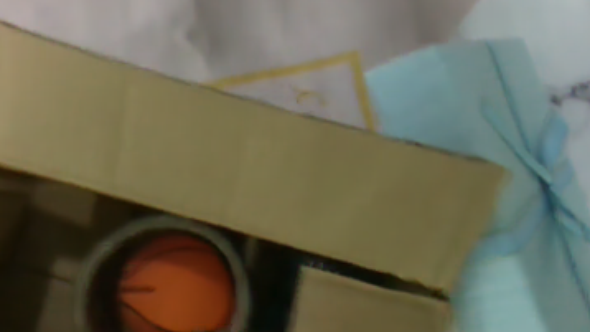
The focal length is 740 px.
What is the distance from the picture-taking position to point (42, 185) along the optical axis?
405 mm

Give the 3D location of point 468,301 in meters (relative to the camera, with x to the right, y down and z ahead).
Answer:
(0.065, 0.051, 0.292)

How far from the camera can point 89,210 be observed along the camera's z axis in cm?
40.7

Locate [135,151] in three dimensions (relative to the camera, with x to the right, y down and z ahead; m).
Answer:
(-0.058, -0.005, 0.267)

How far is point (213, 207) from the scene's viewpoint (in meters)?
0.28

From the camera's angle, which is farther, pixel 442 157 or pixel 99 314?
pixel 99 314

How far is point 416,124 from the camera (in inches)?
11.59

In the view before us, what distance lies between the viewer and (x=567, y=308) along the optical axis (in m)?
0.32

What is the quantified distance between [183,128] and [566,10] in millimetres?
270

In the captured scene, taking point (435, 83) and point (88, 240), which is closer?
point (435, 83)

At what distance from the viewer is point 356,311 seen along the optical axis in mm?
284

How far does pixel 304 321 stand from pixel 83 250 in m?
0.17

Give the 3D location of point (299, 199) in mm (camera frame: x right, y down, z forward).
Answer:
(1, 12, 271)

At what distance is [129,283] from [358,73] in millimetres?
173

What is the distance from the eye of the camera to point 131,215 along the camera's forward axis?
403mm

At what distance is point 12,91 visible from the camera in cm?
26.2

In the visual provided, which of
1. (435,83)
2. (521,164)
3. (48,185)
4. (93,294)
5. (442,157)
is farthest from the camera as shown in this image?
(48,185)

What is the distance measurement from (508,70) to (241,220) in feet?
0.53

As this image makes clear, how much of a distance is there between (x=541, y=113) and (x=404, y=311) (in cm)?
14.9

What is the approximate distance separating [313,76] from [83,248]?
16.1 cm

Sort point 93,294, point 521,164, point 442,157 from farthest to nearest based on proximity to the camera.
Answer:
point 93,294 → point 521,164 → point 442,157

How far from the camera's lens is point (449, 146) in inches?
11.46

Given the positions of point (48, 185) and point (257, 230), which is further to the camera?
point (48, 185)
